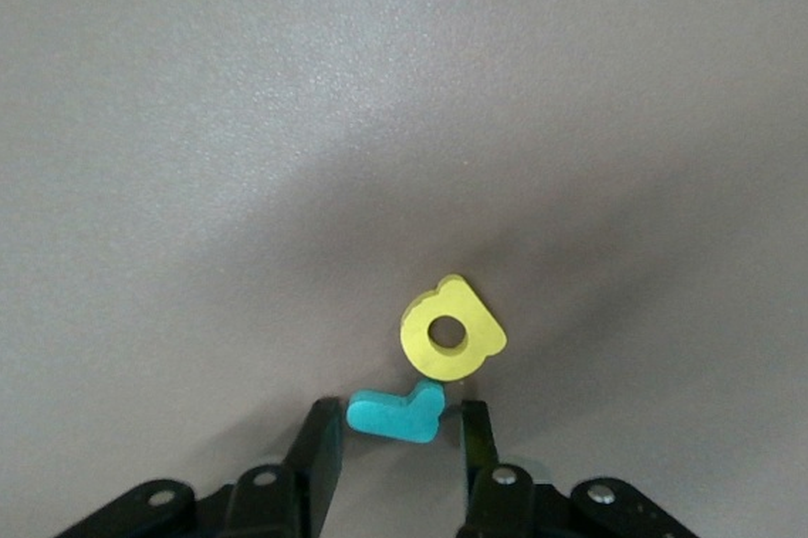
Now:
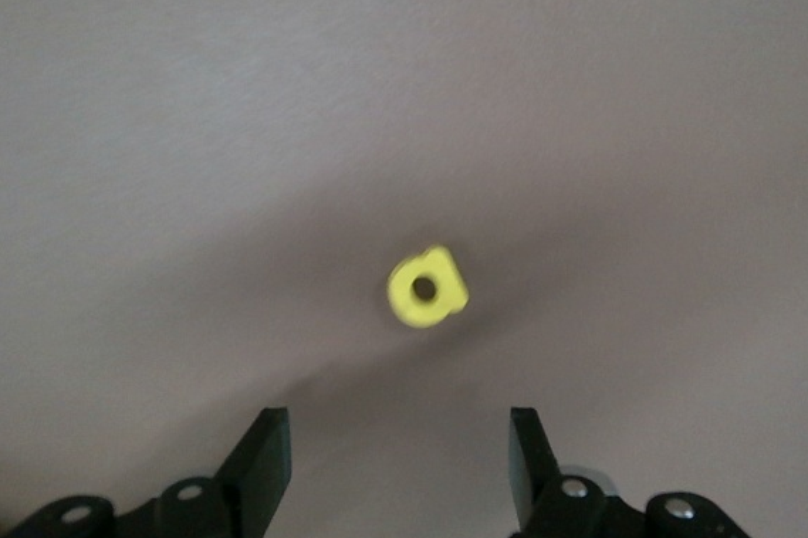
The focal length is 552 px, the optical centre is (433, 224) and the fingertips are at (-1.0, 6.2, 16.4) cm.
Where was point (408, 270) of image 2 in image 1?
[420, 313]
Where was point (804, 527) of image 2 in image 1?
out of view
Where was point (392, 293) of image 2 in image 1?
[406, 342]
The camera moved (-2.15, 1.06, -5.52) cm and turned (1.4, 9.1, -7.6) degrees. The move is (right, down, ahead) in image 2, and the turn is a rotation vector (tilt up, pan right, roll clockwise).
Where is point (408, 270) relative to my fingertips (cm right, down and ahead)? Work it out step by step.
In image 1: (420, 313)
Lens distortion: small
With the camera's turn undone = (420, 313) rotated by (-1.4, -9.1, 7.6) degrees = (318, 320)
Shift in x = 318 - 408 = -90 px
Pixels from centre = 318 - 433 = -115 px
Depth = (focal length * move right - pixels from centre * move ahead) / shift = (552 * (-2.15) - (-115) * (-5.52)) / (-90) = (-1186.8 - 634.8) / (-90) = -1821.6 / (-90) = 20.2 cm
Right of the camera = (x - centre x) * depth / focal length = (408 - 433) * 20.2 / 552 = -0.9 cm
Down from the camera = (y - centre y) * depth / focal length = (270 - 224) * 20.2 / 552 = 1.7 cm
Offset = (right, down, depth) - fingertips = (-0.9, 1.7, 20.2) - (-1.0, 6.2, 16.4) = (0.1, -4.5, 3.8) cm
Would closing now pinch that exact spot? no
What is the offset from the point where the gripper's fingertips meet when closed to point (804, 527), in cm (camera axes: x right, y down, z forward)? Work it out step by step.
In image 1: out of view, so can't triangulate
Estimated depth ≈ 25.2 cm
Right of the camera ≈ 17.1 cm
Down from the camera ≈ 14.0 cm
Offset = (right, down, depth) - fingertips = (17.1, 14.0, 25.2) - (-1.0, 6.2, 16.4) = (18.1, 7.8, 8.8) cm
Would closing now pinch that exact spot? no
